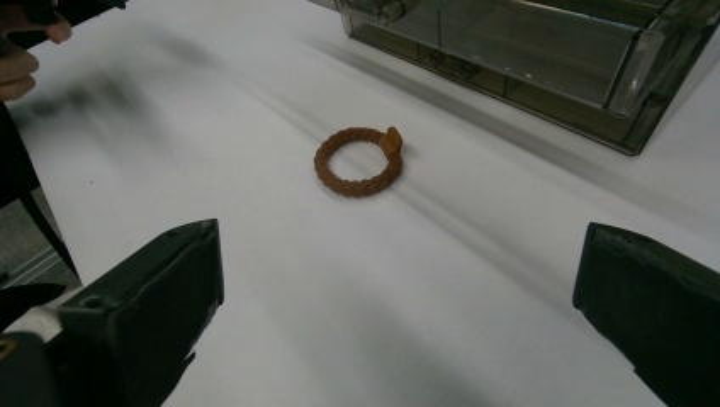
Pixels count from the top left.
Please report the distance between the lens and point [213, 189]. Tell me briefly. The camera is separated from point [213, 189] by 9.5 inches.
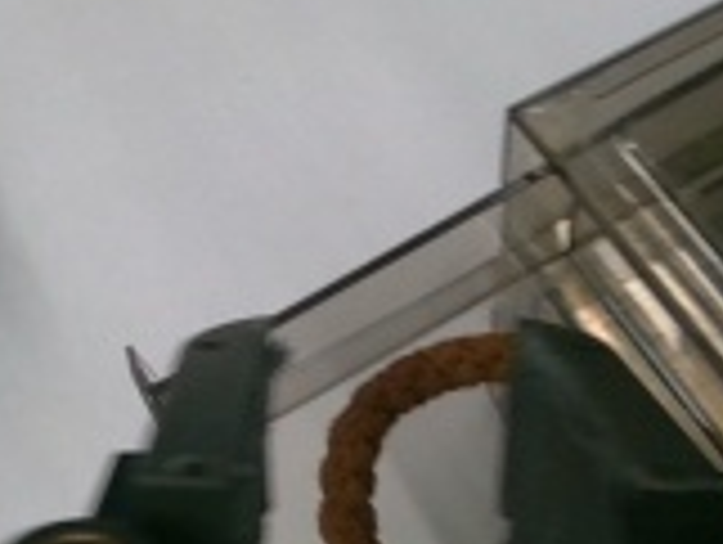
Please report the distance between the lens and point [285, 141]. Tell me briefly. The camera is separated from point [285, 141] by 10.4 inches.
